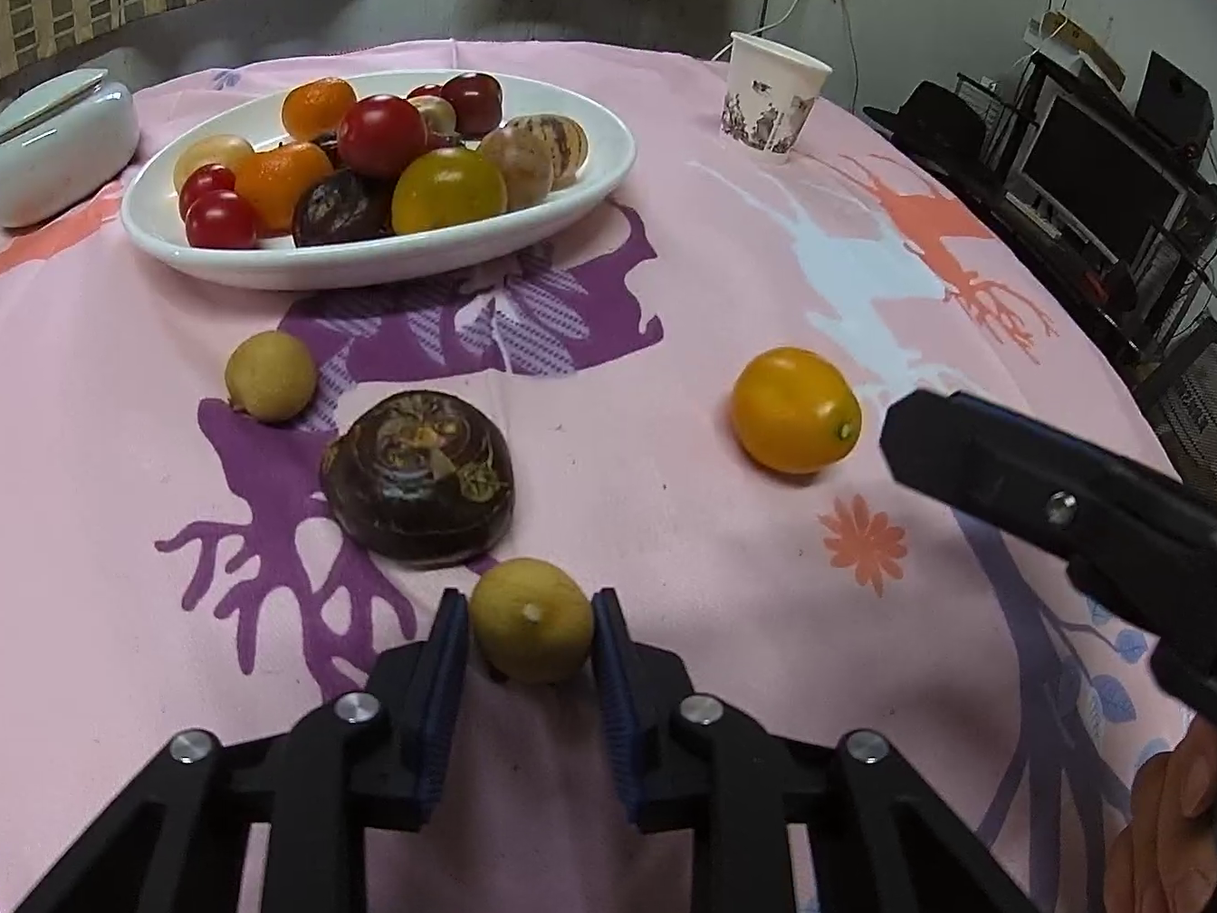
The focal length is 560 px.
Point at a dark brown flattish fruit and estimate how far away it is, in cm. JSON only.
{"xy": [417, 481], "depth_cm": 11.9}
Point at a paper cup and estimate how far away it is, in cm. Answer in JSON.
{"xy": [774, 98], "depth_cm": 27.6}
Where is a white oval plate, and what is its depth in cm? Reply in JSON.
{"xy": [579, 196], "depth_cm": 18.4}
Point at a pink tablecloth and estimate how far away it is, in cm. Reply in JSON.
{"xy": [73, 476], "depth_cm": 13.7}
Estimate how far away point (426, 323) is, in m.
0.185
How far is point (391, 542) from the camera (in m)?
0.120
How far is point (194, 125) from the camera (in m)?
0.312
